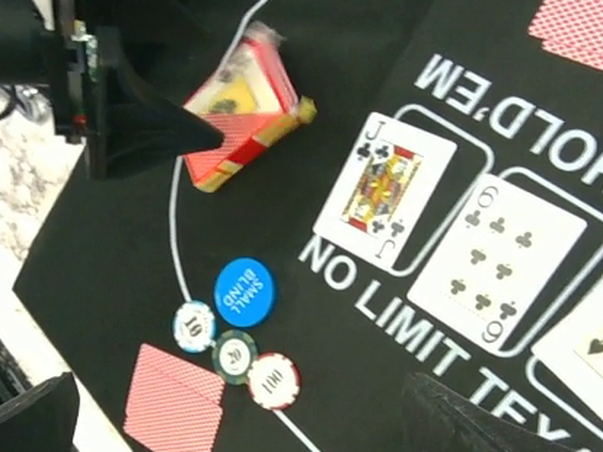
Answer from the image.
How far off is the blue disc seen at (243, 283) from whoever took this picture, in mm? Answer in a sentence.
Relative to the camera, the blue disc seen at (243, 283) sits at a depth of 418 mm.

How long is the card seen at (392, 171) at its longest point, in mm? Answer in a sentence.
The overall length of the card seen at (392, 171) works out to 88 mm.

